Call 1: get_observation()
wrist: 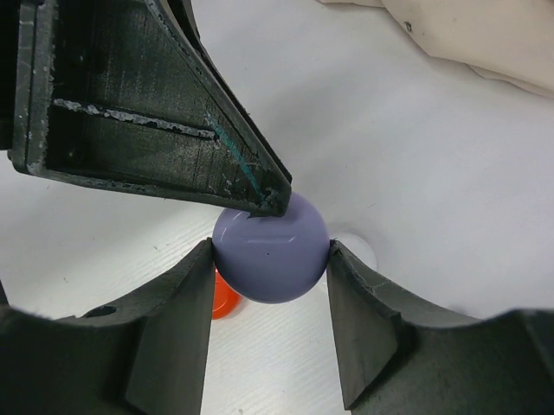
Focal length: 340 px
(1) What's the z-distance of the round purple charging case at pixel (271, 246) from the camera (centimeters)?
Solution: 13.1 centimetres
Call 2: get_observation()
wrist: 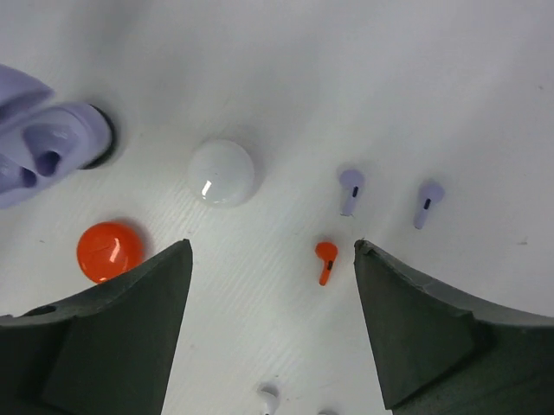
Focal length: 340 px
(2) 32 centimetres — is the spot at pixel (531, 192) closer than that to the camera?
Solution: yes
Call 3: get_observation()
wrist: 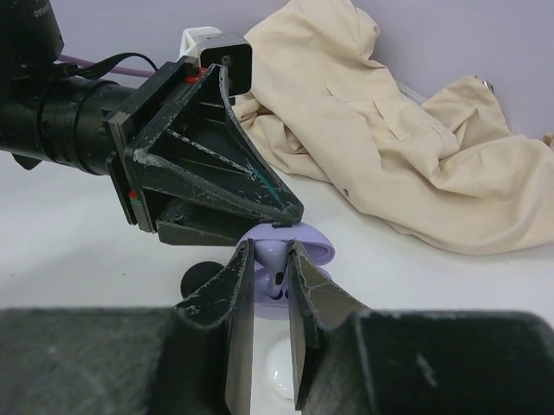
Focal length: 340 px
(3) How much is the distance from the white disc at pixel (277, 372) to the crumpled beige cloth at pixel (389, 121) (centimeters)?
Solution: 38.5 centimetres
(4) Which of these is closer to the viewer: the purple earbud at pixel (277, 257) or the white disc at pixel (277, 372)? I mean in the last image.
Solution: the purple earbud
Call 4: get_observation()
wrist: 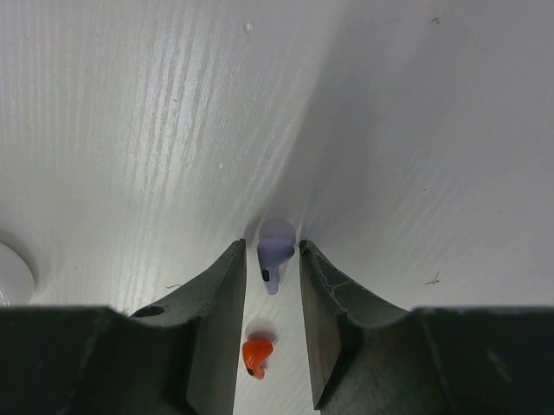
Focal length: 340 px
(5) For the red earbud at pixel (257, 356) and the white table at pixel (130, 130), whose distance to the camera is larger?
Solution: the red earbud
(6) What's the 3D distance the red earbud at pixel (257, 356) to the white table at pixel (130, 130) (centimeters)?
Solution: 12.7 centimetres
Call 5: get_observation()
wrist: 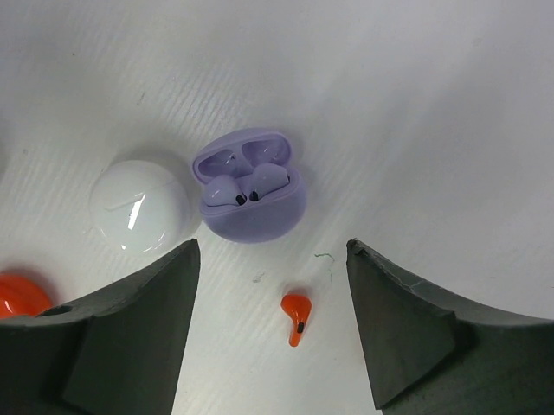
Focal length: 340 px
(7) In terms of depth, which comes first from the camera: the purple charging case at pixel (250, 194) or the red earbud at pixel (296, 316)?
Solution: the purple charging case
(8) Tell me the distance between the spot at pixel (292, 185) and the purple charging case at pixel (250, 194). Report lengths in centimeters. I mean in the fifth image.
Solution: 1.8 centimetres
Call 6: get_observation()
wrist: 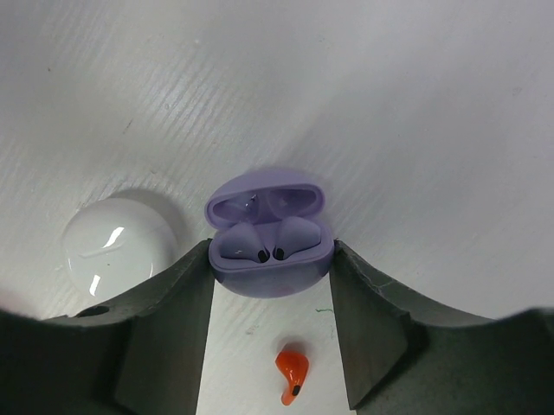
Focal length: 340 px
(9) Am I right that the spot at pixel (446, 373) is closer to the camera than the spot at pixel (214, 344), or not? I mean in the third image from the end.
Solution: yes
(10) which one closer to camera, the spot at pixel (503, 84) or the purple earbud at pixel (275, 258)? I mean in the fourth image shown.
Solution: the spot at pixel (503, 84)
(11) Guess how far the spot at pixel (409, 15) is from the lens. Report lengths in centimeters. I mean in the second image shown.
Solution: 23.3 centimetres
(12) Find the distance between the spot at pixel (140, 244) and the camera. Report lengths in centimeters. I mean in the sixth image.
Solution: 13.7 centimetres
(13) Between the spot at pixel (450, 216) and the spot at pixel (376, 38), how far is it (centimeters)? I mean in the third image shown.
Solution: 40.3 centimetres
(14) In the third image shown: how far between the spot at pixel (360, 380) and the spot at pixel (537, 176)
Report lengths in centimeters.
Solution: 39.7 centimetres
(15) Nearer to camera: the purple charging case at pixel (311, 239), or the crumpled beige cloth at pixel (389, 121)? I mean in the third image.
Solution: the purple charging case
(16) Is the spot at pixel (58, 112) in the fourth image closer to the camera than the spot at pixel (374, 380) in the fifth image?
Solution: no
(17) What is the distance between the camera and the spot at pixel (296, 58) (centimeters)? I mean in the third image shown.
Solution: 57.0 centimetres
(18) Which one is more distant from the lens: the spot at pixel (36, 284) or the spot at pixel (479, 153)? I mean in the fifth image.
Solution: the spot at pixel (36, 284)
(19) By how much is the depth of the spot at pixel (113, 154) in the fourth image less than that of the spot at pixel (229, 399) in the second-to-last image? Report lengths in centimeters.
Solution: 6.4 centimetres
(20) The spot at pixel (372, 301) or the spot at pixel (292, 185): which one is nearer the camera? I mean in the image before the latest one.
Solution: the spot at pixel (372, 301)
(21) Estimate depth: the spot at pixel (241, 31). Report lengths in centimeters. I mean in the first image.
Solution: 32.4 centimetres
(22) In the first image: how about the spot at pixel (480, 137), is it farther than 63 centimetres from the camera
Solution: no
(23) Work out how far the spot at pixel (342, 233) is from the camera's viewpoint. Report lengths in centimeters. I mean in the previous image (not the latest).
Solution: 17.5 centimetres
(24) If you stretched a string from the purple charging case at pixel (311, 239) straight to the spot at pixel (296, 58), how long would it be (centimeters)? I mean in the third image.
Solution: 49.4 centimetres
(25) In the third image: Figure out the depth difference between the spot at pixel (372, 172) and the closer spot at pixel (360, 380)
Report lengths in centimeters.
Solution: 35.4 centimetres
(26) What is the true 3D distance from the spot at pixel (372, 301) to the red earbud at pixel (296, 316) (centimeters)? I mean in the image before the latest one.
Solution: 7.4 centimetres
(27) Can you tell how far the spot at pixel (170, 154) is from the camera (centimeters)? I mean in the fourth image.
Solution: 13.8 centimetres
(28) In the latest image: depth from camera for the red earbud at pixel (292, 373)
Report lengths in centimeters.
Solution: 15.8 centimetres
